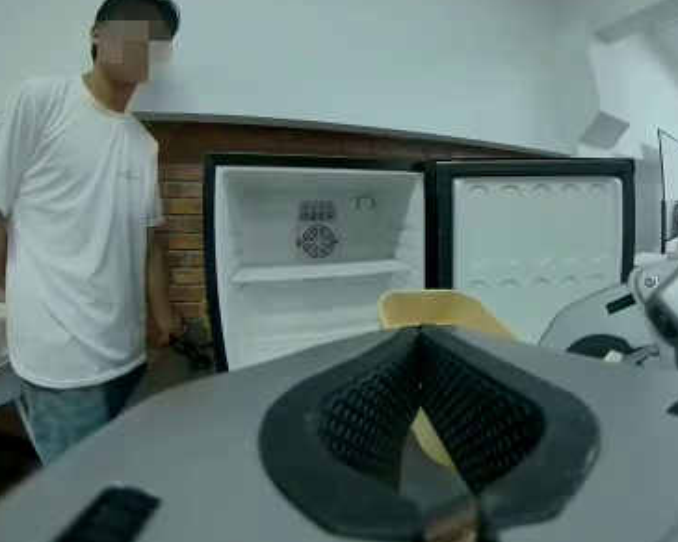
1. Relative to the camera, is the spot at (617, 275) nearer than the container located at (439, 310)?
no
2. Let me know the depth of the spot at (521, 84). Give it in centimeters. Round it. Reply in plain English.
The depth of the spot at (521, 84) is 96cm.
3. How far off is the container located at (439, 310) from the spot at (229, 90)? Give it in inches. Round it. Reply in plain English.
The distance separating the spot at (229, 90) and the container located at (439, 310) is roughly 36in.
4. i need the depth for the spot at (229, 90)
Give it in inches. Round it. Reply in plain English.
The range from the camera to the spot at (229, 90) is 31in.
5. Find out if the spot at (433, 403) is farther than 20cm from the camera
no
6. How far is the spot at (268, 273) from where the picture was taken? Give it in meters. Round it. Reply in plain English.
In camera coordinates, the spot at (268, 273) has a depth of 0.57m.
